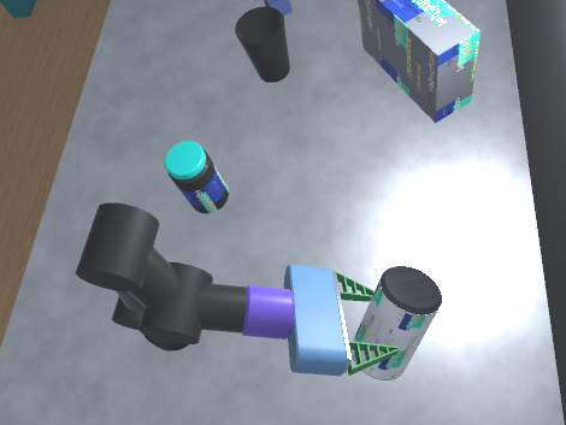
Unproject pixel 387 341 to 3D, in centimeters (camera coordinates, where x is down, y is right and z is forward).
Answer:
(13.5, 10.9, 59.6)

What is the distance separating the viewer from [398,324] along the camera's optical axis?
578mm

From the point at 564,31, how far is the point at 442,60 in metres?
0.170

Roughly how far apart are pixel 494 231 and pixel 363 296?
0.245 metres

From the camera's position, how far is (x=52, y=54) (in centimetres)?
233.0

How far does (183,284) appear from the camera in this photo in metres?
0.562

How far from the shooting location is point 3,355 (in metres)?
0.842

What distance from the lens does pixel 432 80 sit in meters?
0.787

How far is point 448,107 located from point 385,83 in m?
0.120

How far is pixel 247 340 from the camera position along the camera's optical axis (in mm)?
775

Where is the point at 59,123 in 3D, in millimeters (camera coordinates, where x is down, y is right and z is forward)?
(-346, -867, 2139)

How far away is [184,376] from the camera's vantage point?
0.771 m

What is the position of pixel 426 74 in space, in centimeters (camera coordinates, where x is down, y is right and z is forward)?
(-19.7, 20.5, 79.4)

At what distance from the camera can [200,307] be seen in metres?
0.565

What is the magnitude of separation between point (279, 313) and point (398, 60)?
47.6cm

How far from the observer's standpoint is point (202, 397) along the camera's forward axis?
752mm
